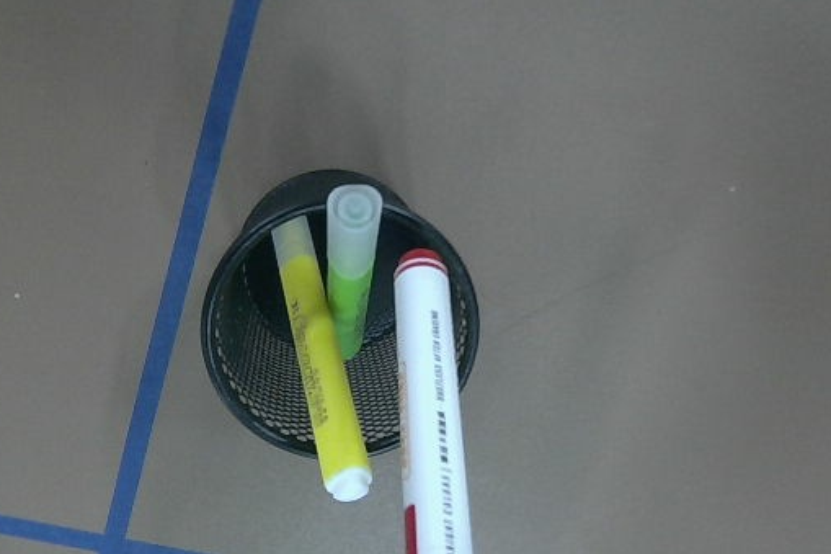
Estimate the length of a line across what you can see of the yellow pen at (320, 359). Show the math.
Physical span: about 1.3 cm
Endpoints: (298, 365), (340, 355)
Apparent span = sqrt((340 - 298)^2 + (365 - 355)^2) = 43 px
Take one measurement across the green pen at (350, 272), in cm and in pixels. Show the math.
Physical span: about 1.3 cm
Endpoints: (328, 272), (371, 272)
Apparent span = 371 - 328 = 43 px
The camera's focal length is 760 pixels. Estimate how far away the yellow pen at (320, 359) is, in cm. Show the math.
Distance = focal length * physical span / apparent span = 760 * 1.3 / 43 = 23.0 cm
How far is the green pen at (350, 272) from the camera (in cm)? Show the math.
Distance = focal length * physical span / apparent span = 760 * 1.3 / 43 = 23.0 cm
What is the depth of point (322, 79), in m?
0.31
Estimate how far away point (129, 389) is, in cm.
34.0
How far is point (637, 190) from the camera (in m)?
0.34
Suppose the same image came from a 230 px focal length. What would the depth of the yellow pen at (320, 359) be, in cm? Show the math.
Distance = focal length * physical span / apparent span = 230 * 1.3 / 43 = 7.0 cm
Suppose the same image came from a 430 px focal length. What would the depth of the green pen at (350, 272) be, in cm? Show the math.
Distance = focal length * physical span / apparent span = 430 * 1.3 / 43 = 13.0 cm
